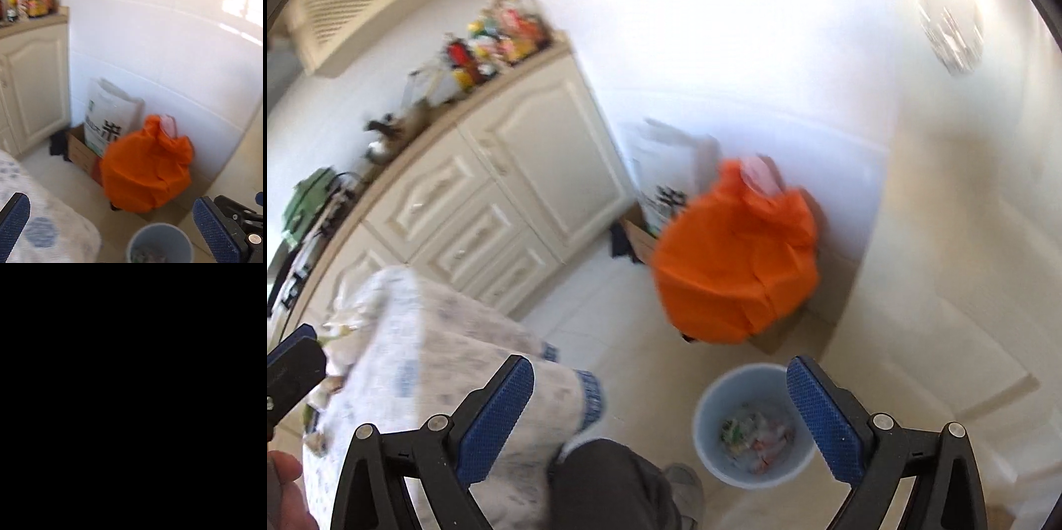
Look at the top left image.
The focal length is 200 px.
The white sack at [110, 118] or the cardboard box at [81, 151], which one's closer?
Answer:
The closer one is the white sack.
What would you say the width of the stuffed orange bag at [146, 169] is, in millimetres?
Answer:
Something like 380 millimetres.
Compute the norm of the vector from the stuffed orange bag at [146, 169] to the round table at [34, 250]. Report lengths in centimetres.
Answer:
It's about 57.7 centimetres.
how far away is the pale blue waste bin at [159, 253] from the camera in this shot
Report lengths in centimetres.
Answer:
Looks like 74.2 centimetres.
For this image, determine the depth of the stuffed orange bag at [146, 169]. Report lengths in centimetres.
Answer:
The depth is 71.5 centimetres.
